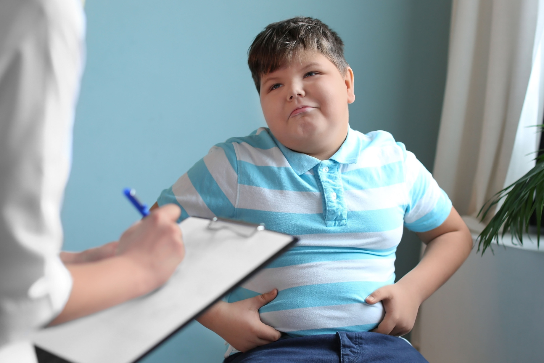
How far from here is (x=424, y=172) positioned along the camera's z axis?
110cm

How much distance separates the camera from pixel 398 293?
944mm

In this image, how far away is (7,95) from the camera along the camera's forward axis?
0.33 metres

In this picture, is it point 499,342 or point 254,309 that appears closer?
point 254,309

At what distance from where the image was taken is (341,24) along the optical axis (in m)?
1.69

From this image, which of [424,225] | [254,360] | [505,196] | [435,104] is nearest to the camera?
[254,360]

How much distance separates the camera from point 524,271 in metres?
1.21

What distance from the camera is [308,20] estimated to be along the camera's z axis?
3.66ft

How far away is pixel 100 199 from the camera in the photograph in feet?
4.76

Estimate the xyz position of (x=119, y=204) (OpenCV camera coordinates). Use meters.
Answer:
(-0.45, 0.07, 1.47)

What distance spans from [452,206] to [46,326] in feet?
3.05

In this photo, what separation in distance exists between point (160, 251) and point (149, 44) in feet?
3.76

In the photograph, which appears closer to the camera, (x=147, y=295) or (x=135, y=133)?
(x=147, y=295)

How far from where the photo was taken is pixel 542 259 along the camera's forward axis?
1.16 m

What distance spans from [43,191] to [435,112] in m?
1.68

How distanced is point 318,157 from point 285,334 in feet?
1.20

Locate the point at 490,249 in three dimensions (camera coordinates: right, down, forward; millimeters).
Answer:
(557, 173, 1259)

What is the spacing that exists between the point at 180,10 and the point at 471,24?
919 mm

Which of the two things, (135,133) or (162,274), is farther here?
(135,133)

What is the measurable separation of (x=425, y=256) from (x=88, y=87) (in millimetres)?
1020

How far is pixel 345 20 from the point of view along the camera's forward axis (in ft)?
5.55

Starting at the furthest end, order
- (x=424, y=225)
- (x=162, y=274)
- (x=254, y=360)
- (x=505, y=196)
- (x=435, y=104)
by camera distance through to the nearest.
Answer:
(x=435, y=104), (x=505, y=196), (x=424, y=225), (x=254, y=360), (x=162, y=274)

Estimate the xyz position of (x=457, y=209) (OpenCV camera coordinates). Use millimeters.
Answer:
(619, 93, 1653)
